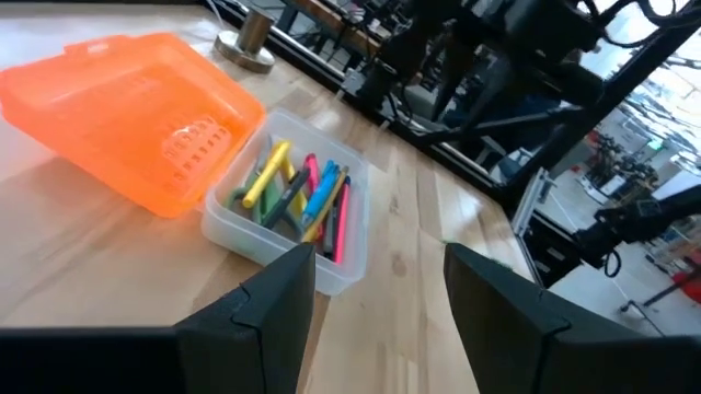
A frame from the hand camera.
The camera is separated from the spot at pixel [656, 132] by 132.4 in.
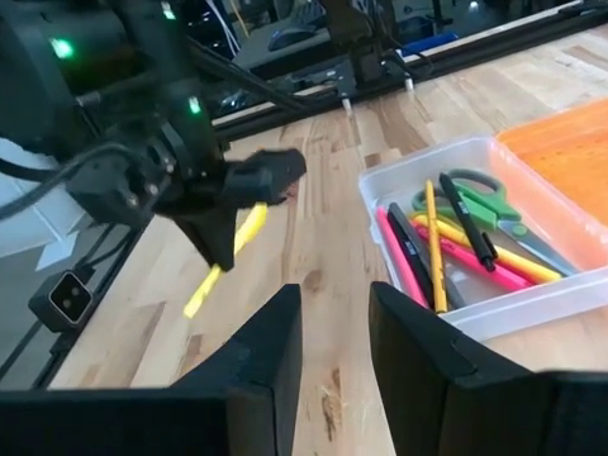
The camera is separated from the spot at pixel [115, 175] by 9.1 in.
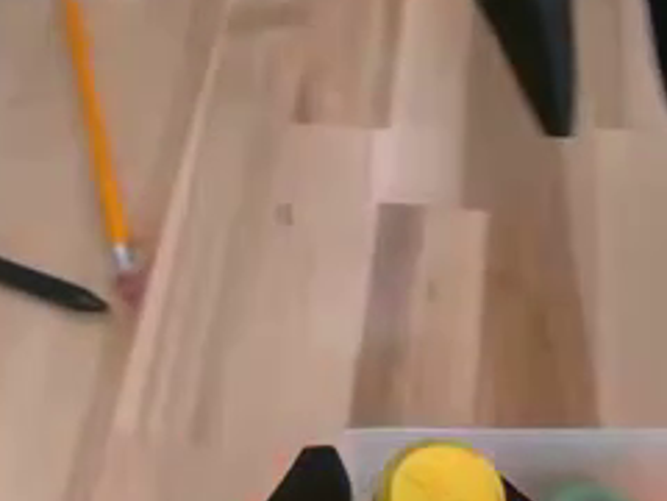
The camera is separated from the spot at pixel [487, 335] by 13.4 in.
